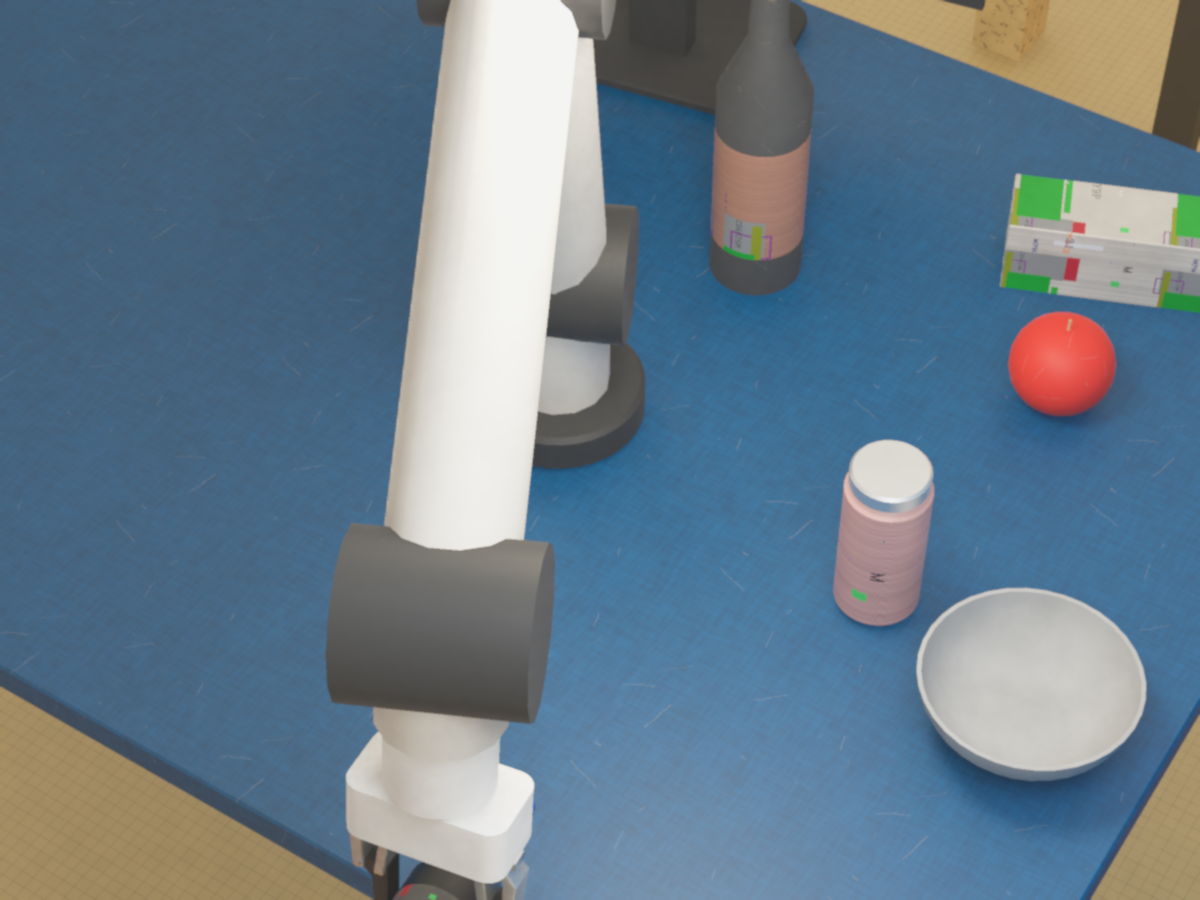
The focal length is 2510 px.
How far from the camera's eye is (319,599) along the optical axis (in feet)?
6.08

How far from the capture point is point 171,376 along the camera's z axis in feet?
6.58

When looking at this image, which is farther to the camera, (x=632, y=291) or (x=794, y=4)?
(x=794, y=4)

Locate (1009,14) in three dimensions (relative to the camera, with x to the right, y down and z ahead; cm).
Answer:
(59.1, -62.8, 362.4)

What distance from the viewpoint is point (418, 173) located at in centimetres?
216.9

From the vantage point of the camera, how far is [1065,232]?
2.02m

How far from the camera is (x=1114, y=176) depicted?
2.16 meters

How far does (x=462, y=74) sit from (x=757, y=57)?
0.49 meters

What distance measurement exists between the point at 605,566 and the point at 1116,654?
0.38m

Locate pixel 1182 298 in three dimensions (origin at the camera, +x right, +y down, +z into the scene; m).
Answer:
(0.474, -0.123, 2.042)

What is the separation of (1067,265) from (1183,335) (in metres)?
0.11

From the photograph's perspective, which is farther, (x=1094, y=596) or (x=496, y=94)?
(x=1094, y=596)

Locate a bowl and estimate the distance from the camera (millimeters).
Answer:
(1030, 683), 1794 millimeters

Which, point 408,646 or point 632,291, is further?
point 632,291

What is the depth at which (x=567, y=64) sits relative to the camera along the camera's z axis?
4.883 feet

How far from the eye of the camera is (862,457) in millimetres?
1755

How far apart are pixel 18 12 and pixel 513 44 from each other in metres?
1.00

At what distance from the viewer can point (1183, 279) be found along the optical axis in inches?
79.80
